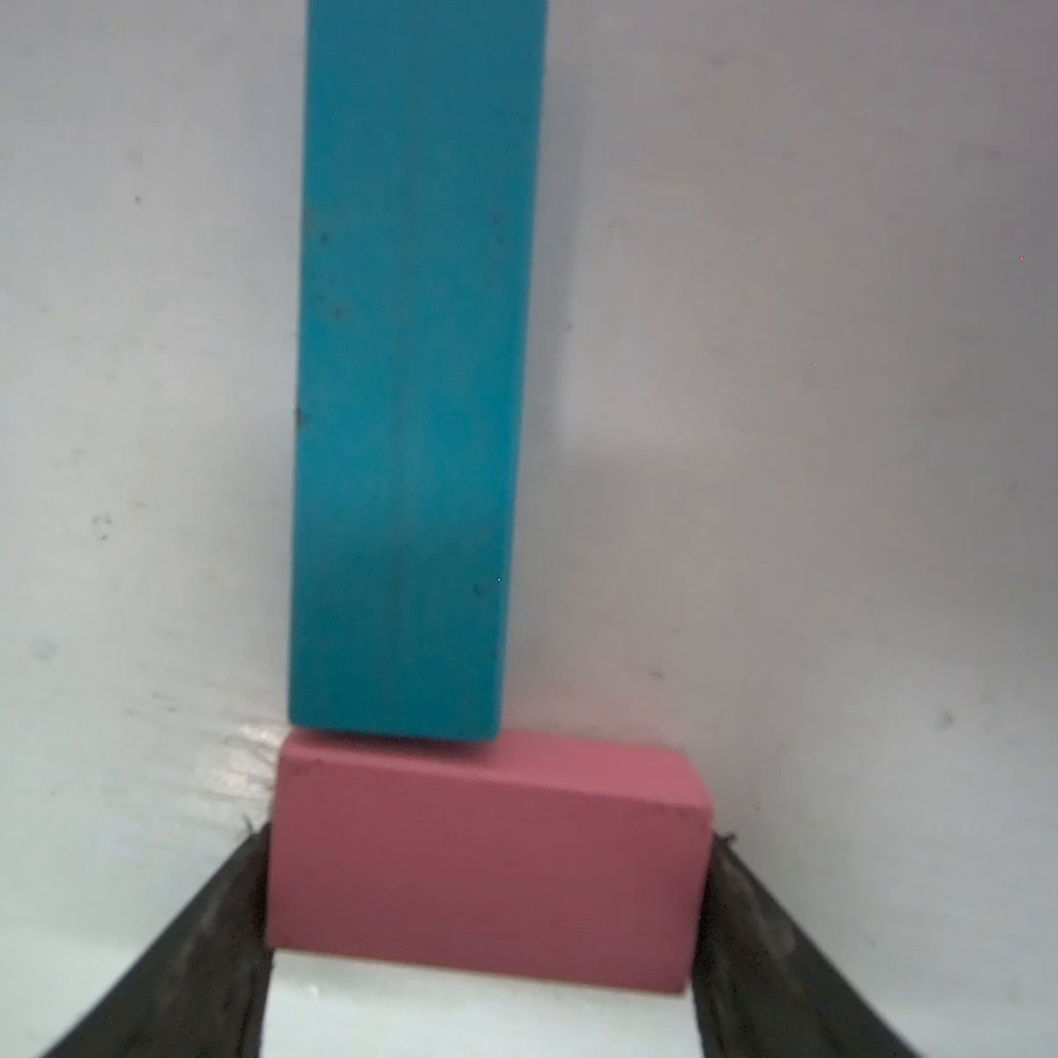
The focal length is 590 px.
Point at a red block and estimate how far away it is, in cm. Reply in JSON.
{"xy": [514, 853], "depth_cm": 7.8}
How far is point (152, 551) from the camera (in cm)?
9.0
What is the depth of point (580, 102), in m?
0.08
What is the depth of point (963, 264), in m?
0.09
